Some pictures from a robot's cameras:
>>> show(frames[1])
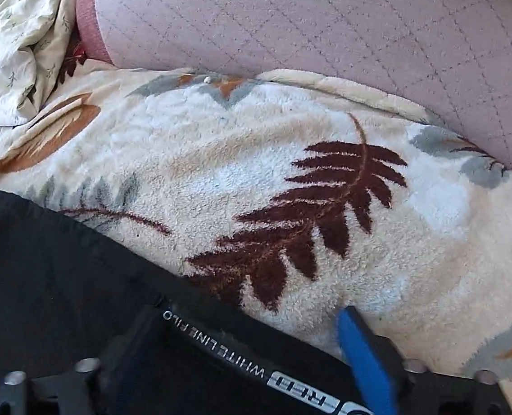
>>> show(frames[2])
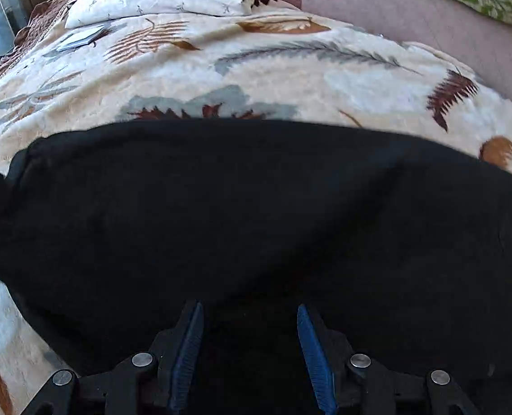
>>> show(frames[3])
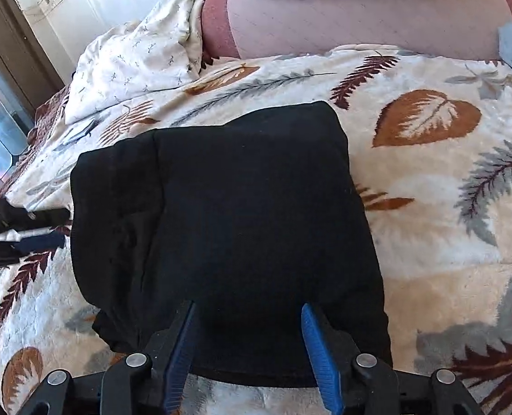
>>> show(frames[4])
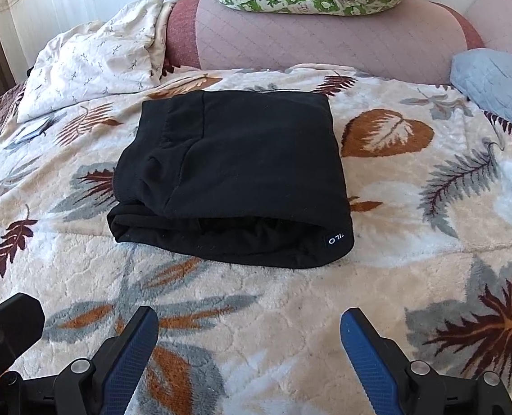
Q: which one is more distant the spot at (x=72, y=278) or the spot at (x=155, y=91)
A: It would be the spot at (x=155, y=91).
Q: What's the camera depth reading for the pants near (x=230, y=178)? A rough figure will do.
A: 18 cm.
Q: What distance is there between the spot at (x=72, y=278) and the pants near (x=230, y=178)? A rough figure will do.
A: 16 cm or so.
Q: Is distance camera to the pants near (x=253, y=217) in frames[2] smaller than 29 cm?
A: Yep.
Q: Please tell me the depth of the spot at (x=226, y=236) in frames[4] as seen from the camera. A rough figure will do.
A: The camera is 19 cm from the spot at (x=226, y=236) in frames[4].
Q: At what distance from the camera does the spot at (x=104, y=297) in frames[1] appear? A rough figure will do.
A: I'd estimate 12 cm.
